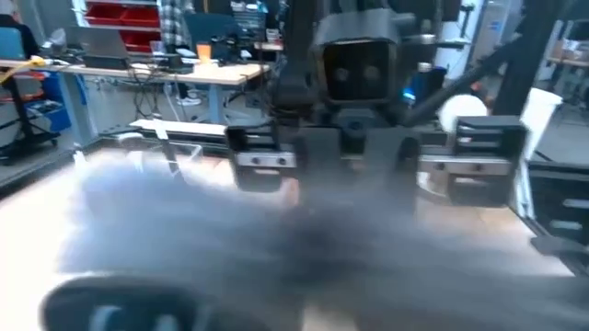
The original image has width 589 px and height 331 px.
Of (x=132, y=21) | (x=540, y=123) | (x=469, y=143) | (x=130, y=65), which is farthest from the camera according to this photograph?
(x=132, y=21)

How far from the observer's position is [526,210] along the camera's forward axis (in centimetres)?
42.9

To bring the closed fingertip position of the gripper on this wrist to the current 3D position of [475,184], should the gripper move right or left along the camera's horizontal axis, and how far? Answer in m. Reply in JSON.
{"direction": "right", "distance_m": 0.098}

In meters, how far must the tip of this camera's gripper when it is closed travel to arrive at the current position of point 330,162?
0.071

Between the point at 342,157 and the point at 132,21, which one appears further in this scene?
the point at 132,21

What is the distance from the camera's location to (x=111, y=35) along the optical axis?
6.210 ft

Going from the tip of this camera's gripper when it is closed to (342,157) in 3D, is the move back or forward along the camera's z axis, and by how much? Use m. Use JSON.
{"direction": "forward", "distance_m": 0.065}

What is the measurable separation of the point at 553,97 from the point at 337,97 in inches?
126.78

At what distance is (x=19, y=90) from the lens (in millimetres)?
2289

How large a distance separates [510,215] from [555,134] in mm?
3724

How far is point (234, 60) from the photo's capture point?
2.228 m

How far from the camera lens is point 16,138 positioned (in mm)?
2252

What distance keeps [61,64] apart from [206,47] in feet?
2.855

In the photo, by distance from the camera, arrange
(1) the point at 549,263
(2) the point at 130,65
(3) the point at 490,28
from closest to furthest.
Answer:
(1) the point at 549,263 → (2) the point at 130,65 → (3) the point at 490,28

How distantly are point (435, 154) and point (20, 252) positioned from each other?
417 mm

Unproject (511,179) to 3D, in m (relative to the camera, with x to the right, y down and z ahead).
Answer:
(0.123, 0.007, 0.169)

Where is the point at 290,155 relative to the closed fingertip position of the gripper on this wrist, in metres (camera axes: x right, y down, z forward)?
(-0.014, -0.027, 0.084)

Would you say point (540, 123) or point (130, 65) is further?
point (540, 123)

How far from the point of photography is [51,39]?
6.478 ft

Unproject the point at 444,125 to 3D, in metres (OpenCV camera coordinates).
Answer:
(0.207, -0.060, 0.416)

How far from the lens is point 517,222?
414 millimetres

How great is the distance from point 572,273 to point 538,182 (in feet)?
0.743

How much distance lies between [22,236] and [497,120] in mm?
475

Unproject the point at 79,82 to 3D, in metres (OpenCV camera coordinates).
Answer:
(-1.699, -0.674, 2.308)

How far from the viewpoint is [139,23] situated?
3.635 m

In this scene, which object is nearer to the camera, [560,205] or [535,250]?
[535,250]

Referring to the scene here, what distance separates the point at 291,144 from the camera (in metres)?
0.192
